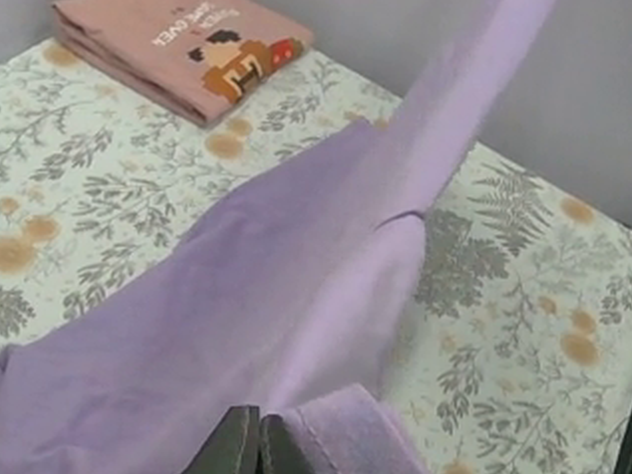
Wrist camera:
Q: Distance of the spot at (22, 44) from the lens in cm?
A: 85.3
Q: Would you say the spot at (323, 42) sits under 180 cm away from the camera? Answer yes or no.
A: Yes.
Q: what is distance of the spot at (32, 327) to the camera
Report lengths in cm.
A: 58.9
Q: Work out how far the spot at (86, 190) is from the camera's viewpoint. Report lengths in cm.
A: 71.0
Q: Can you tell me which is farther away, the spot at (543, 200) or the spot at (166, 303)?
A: spot at (543, 200)
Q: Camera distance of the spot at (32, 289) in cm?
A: 61.4
